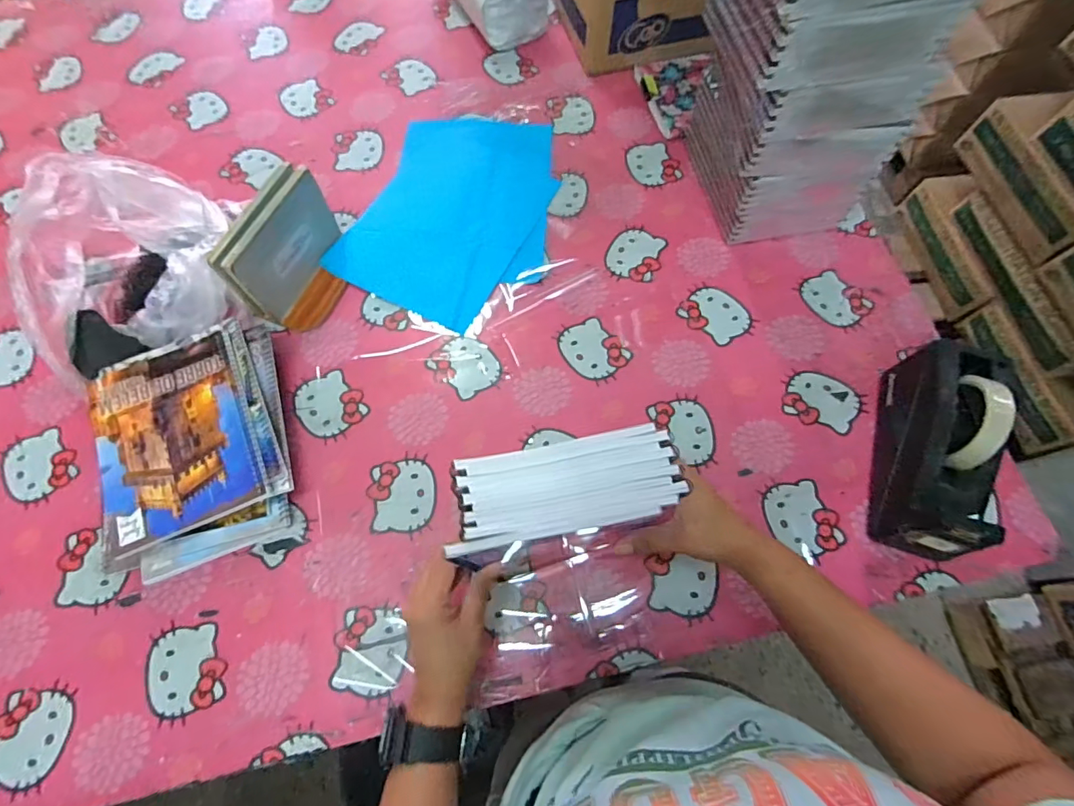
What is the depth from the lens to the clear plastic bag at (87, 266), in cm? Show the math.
Edge pixels: (14, 309), (245, 309)
Physical size across the line of sight ≈ 27.2 cm
Apparent size = 245 - 14 = 231 px
Focal length ≈ 500 px
Depth = focal length × physical size / apparent size = 500 × 27.2 / 231 = 58.9 cm
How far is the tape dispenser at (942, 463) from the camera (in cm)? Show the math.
Edge pixels: (954, 339), (933, 561)
Physical size across the line of sight ≈ 22.2 cm
Apparent size = √((954 - 933)² + (561 - 339)²) = 223 px
Depth = focal length × physical size / apparent size = 500 × 22.2 / 223 = 49.8 cm
